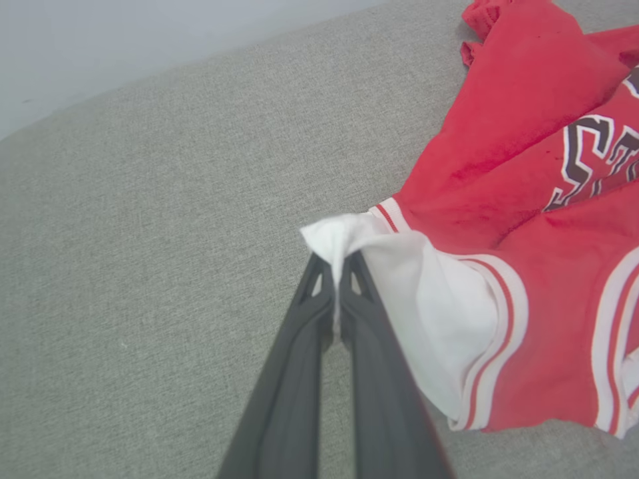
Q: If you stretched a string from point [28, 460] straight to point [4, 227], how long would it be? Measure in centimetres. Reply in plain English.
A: roughly 18 centimeters
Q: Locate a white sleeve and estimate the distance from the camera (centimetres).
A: [337, 243], 9 centimeters
